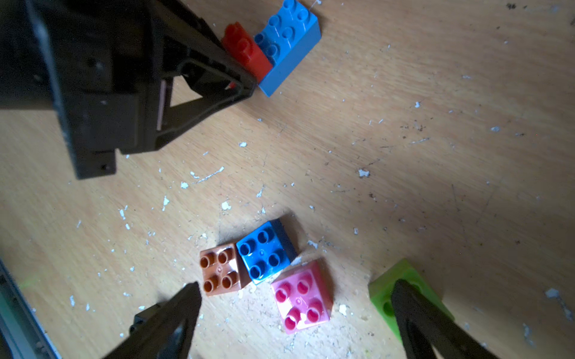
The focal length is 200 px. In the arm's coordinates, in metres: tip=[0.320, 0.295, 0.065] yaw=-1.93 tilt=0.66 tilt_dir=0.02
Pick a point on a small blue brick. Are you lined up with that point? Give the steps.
Small blue brick: pixel (266, 249)
Where the gripper would land if lowered straight down: (308, 268)
Error right in the picture ≈ -0.029 m
Error up in the picture ≈ 0.009 m
Picture right, in the arm's axes = (cos(yaw), sin(yaw)) = (cos(-1.93), sin(-1.93)) = (-0.352, -0.936)
Picture up, in the arm's axes = (-sin(yaw), cos(yaw)) = (0.936, -0.352)
Move = error right · picture right + error up · picture up = -0.029 · (-0.352, -0.936) + 0.009 · (0.936, -0.352) = (0.019, 0.024) m
Goal = tip + move = (0.320, 0.295) + (0.019, 0.024) = (0.339, 0.319) m
Length of the move = √(0.019² + 0.024²) = 0.031 m
Lined up (within 0.02 m)? 0.031 ≥ 0.02, so no
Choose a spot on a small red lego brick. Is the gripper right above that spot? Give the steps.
Small red lego brick: pixel (238, 42)
Where the gripper would land if lowered straight down: (308, 268)
Error right in the picture ≈ -0.041 m
Error up in the picture ≈ 0.136 m
Picture right, in the arm's axes = (cos(yaw), sin(yaw)) = (cos(-1.93), sin(-1.93)) = (-0.352, -0.936)
Picture up, in the arm's axes = (-sin(yaw), cos(yaw)) = (0.936, -0.352)
Move = error right · picture right + error up · picture up = -0.041 · (-0.352, -0.936) + 0.136 · (0.936, -0.352) = (0.142, -0.009) m
Goal = tip + move = (0.320, 0.295) + (0.142, -0.009) = (0.462, 0.286) m
Length of the move = √(0.142² + (-0.009)²) = 0.142 m
Lined up (within 0.02 m)? 0.142 ≥ 0.02, so no
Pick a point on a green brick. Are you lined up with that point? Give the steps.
Green brick: pixel (402, 271)
Where the gripper would land if lowered straight down: (308, 268)
Error right in the picture ≈ 0.057 m
Error up in the picture ≈ 0.003 m
Picture right, in the arm's axes = (cos(yaw), sin(yaw)) = (cos(-1.93), sin(-1.93)) = (-0.352, -0.936)
Picture up, in the arm's axes = (-sin(yaw), cos(yaw)) = (0.936, -0.352)
Move = error right · picture right + error up · picture up = 0.057 · (-0.352, -0.936) + 0.003 · (0.936, -0.352) = (-0.017, -0.054) m
Goal = tip + move = (0.320, 0.295) + (-0.017, -0.054) = (0.303, 0.241) m
Length of the move = √((-0.017)² + (-0.054)²) = 0.057 m
Lined up (within 0.02 m)? 0.057 ≥ 0.02, so no
